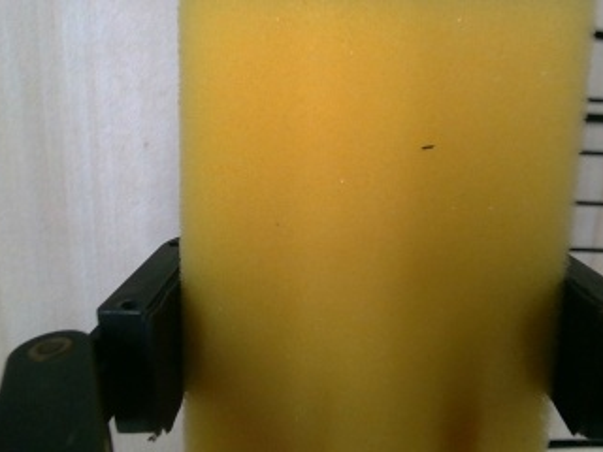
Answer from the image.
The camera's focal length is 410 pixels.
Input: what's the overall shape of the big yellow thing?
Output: roughly rectangular
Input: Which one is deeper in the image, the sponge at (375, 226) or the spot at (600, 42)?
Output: the spot at (600, 42)
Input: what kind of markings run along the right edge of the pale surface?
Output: thin black lines
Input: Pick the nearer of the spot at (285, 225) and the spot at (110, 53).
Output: the spot at (285, 225)
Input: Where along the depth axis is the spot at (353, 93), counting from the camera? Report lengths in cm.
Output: about 5.6 centimeters
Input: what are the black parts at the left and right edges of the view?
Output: they look like the fingers of the gripper.
